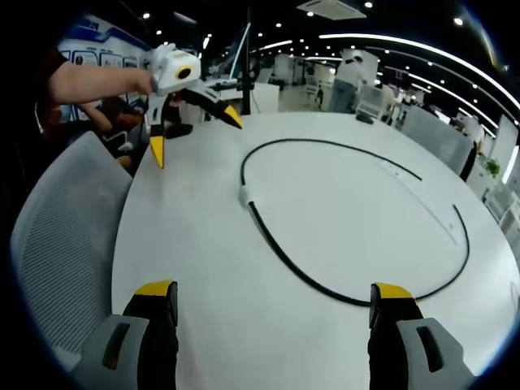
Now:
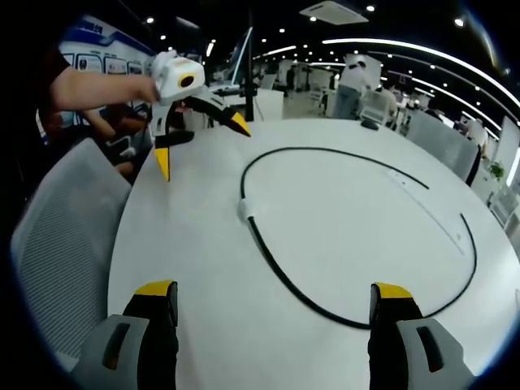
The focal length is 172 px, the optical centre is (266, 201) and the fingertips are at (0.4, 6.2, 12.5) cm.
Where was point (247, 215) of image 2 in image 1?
[247, 200]
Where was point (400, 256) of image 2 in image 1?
[395, 243]
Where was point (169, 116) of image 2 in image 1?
[164, 109]
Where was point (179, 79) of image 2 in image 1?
[177, 71]
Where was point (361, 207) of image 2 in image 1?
[356, 195]
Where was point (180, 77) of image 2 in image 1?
[178, 69]
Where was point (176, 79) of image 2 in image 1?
[174, 70]
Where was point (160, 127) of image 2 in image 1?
[156, 117]
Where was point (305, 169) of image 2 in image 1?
[302, 159]
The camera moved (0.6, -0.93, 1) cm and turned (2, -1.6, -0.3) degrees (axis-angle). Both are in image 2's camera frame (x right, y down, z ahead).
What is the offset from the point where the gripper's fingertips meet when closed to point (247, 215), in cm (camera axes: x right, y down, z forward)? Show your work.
Match in image 1: (247, 200)
Lens distortion: small
Corrected for the turn = (247, 200) rotated by (-2, 1.6, 0.3) degrees = (252, 206)
Parallax in y = 206 - 215 = -9 px, too small to triangulate
Estimated depth ~ 24.2 cm
Right of the camera = (x - centre x) * depth / focal length = (247 - 266) * 24.2 / 172 = -2.7 cm
Down from the camera = (y - centre y) * depth / focal length = (215 - 201) * 24.2 / 172 = 2.0 cm
From the fingertips = (right, down, depth) - fingertips = (-2.7, 2.0, 24.2) - (0.4, 6.2, 12.5) = (-3.1, -4.2, 11.7) cm
Between the fingers? no
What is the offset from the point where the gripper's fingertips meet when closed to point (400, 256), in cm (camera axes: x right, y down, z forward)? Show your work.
Match in image 1: (395, 243)
Lens distortion: too large to triangulate
Estimated depth ~ 18.1 cm
Right of the camera ~ 19.2 cm
Down from the camera ~ 7.8 cm
From the fingertips = (right, down, depth) - fingertips = (19.2, 7.8, 18.1) - (0.4, 6.2, 12.5) = (18.8, 1.6, 5.6) cm
Between the fingers? no
